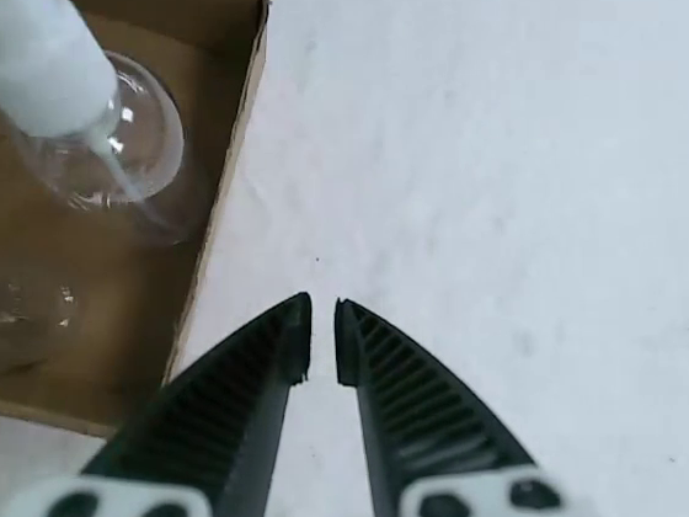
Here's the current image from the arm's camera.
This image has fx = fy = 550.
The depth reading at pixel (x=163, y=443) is 9.0 cm.
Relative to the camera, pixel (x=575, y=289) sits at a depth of 25.0 cm.
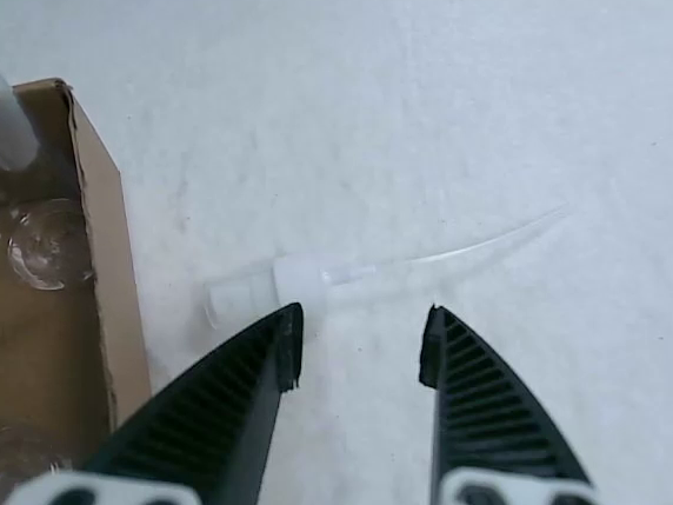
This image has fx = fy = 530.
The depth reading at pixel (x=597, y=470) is 17.9 cm.
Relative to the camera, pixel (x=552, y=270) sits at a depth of 21.4 cm.
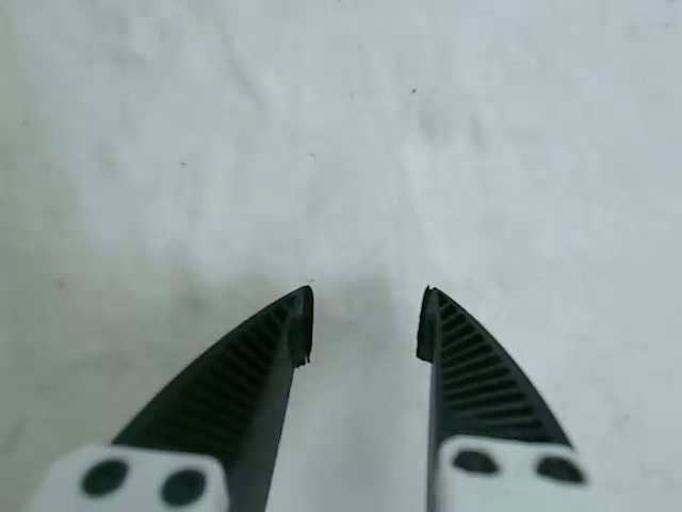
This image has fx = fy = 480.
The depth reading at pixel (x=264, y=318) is 11.8 cm.
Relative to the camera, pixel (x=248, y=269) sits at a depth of 15.0 cm.
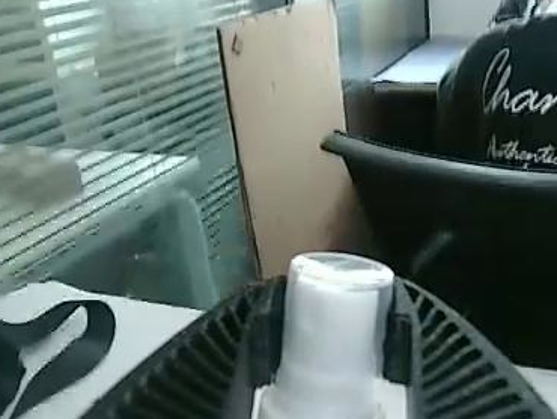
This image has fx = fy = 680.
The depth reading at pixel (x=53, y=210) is 105.3 cm.
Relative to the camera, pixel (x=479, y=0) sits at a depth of 208.7 cm.
